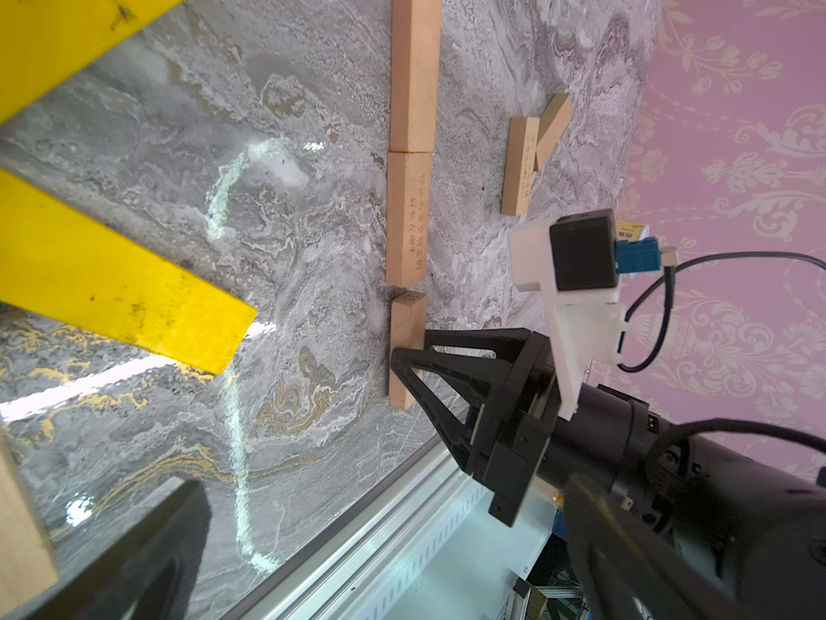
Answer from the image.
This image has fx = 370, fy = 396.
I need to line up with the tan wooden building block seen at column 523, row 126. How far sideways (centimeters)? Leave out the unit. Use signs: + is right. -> 11.1
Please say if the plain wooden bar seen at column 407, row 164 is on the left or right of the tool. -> right
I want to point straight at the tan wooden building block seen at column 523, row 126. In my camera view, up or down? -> up
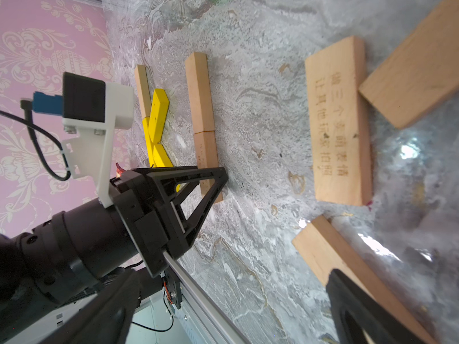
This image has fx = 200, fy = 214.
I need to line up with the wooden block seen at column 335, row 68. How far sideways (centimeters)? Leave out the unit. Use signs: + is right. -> 5.0
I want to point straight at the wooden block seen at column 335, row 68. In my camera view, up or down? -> up
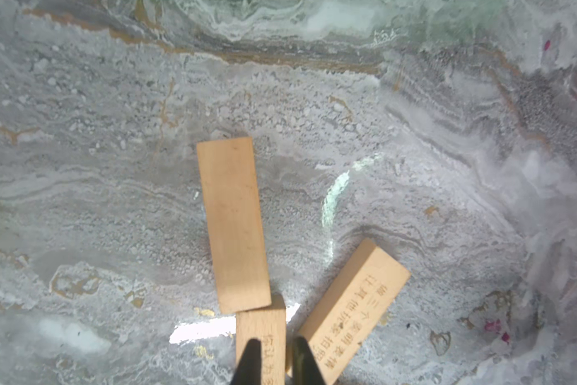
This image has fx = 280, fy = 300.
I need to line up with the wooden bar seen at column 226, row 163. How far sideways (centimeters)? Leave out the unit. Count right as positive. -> -2.2
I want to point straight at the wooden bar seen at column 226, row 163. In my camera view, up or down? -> up
